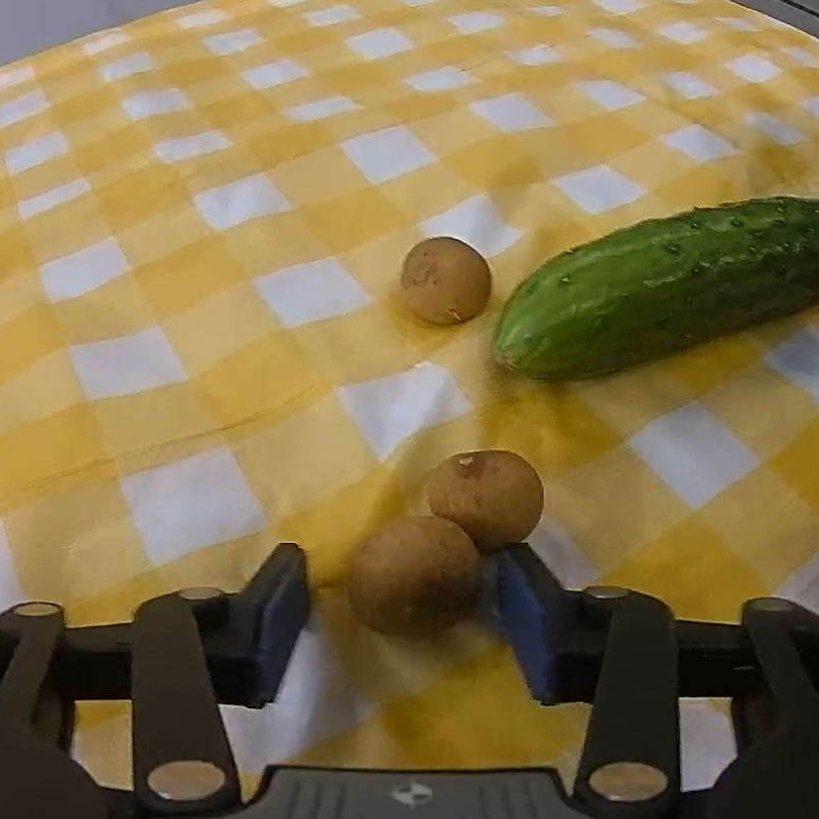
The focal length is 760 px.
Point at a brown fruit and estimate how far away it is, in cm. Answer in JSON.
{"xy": [415, 574], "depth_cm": 14.4}
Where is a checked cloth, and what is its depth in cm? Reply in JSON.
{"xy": [104, 274], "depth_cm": 23.9}
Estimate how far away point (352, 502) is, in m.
0.179
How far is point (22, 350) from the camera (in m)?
0.214
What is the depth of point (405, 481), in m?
0.184
